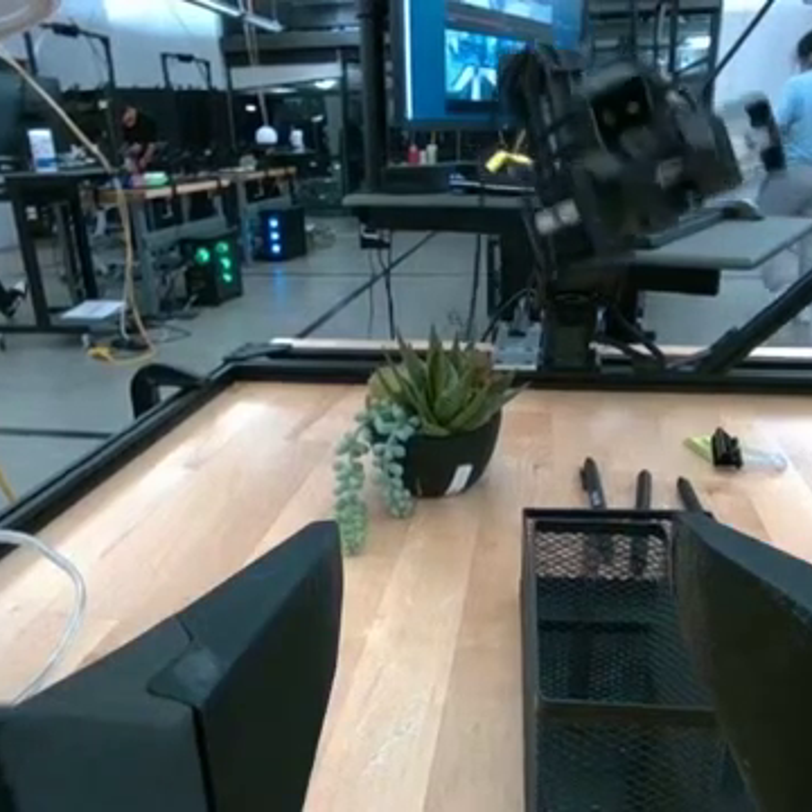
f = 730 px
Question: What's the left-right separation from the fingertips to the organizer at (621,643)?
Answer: right: 85 mm

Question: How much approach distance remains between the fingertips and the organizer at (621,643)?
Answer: around 213 mm

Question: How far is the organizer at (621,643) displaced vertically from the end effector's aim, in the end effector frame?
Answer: down: 182 mm

